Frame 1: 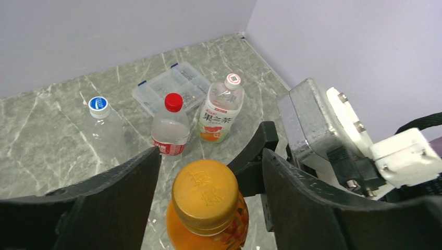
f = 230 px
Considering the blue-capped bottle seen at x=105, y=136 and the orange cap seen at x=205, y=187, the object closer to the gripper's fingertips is the orange cap.
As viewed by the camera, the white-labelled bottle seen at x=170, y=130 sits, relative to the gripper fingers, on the left.
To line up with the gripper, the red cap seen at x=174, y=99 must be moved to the right in this image.
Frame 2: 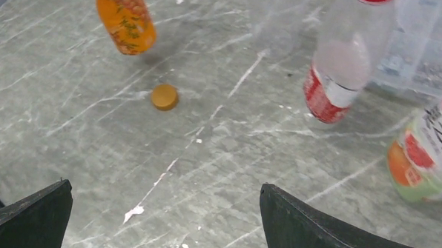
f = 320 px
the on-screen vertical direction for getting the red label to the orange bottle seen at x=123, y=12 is up
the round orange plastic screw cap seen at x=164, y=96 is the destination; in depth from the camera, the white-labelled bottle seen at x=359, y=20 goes farther
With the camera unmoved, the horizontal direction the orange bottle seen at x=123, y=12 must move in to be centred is right.
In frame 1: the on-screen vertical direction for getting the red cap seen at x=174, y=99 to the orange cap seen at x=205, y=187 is down
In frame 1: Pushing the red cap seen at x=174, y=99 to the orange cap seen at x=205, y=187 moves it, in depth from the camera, closer
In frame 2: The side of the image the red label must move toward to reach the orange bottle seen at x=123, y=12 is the left.
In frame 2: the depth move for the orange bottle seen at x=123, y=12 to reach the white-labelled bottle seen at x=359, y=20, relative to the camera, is closer
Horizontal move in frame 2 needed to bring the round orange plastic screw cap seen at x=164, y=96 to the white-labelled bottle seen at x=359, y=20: right.
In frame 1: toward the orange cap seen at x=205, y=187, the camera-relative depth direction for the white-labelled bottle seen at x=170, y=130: closer
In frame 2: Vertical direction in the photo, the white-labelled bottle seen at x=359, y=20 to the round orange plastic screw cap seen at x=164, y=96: down.
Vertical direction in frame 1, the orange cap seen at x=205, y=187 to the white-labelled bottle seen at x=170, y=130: up.
